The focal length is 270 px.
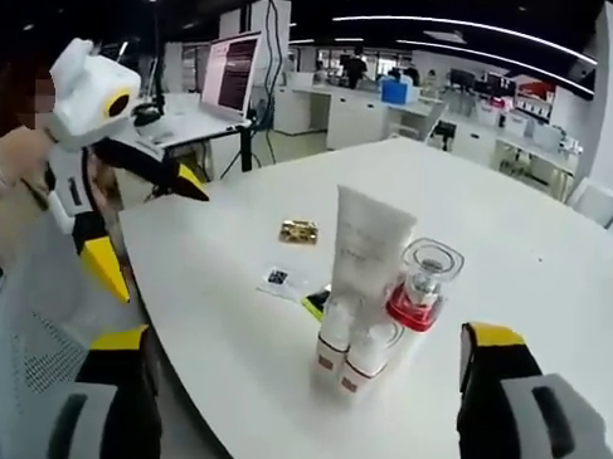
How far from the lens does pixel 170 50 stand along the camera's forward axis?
362.6cm

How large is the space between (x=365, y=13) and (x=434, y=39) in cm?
147.3

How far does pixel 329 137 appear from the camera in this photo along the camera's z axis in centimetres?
313.8

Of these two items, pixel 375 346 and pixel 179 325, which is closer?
pixel 375 346

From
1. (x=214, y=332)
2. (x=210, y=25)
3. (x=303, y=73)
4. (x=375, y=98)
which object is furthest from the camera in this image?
(x=210, y=25)

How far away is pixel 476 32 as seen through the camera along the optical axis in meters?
3.100

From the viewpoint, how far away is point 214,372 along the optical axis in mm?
237

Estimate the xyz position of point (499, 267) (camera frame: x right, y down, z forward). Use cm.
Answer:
(34.8, 7.5, 38.7)

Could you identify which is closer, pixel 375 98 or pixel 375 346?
pixel 375 346

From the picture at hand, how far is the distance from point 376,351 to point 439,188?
630 millimetres

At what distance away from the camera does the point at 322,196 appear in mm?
583

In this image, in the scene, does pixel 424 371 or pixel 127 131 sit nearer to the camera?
pixel 127 131

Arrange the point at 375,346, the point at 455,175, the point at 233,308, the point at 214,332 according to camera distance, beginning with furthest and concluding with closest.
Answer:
1. the point at 455,175
2. the point at 233,308
3. the point at 214,332
4. the point at 375,346

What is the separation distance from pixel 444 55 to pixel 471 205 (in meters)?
5.066

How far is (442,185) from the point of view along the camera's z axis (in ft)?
2.248

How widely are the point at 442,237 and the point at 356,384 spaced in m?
0.377

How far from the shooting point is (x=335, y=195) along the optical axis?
59.1 centimetres

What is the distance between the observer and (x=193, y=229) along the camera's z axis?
17.83 inches

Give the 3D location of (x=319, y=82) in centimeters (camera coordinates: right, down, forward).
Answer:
(19.8, -233.0, 375.4)

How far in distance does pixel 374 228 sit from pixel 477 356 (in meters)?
0.113

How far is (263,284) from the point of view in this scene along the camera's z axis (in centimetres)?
35.2

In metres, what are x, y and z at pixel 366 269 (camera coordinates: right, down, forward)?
(0.043, 0.029, 0.185)

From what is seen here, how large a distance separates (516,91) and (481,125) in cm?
227.0
